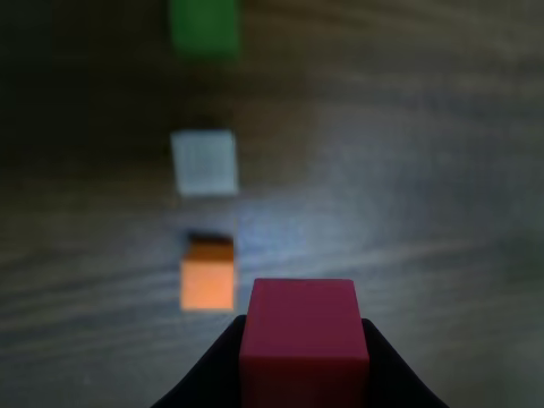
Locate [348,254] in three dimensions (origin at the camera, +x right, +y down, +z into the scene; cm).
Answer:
(4.5, 3.0, 21.3)

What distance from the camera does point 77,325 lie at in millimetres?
207

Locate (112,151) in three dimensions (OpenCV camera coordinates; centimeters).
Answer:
(-7.8, -2.6, 18.6)

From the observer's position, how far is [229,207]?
0.653 feet

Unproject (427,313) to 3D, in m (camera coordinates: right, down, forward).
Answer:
(0.101, 0.071, 0.230)

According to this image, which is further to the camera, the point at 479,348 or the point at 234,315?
the point at 479,348

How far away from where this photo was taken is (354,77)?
0.19 meters

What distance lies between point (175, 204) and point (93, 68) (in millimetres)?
74

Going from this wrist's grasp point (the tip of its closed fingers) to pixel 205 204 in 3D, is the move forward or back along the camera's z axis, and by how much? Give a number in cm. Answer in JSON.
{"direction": "forward", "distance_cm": 10.1}

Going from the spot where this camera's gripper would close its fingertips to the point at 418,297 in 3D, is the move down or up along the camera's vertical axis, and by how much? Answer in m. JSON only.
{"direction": "down", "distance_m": 0.023}

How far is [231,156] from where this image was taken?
0.17 metres

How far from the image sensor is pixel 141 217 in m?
0.20

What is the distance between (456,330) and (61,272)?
9.48 inches

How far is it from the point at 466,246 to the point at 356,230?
0.07 meters

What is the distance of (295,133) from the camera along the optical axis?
0.19 metres

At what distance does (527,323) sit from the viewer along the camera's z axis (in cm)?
24.2

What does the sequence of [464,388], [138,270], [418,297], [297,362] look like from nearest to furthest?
1. [297,362]
2. [138,270]
3. [418,297]
4. [464,388]

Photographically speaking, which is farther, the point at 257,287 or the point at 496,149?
the point at 496,149

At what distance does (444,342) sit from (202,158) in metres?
0.20

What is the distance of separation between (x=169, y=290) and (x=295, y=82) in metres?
0.13

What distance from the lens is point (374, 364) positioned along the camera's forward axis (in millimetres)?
72

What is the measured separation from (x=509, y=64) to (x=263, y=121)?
141 millimetres

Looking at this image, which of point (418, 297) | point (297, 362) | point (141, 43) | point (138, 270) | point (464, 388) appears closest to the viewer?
point (297, 362)

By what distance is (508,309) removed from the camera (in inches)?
9.34

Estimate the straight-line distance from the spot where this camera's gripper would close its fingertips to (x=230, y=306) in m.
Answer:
0.09

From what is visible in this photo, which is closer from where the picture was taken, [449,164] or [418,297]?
[449,164]

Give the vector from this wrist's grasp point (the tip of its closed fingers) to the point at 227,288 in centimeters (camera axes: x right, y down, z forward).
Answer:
(-2.9, 0.5, 8.5)
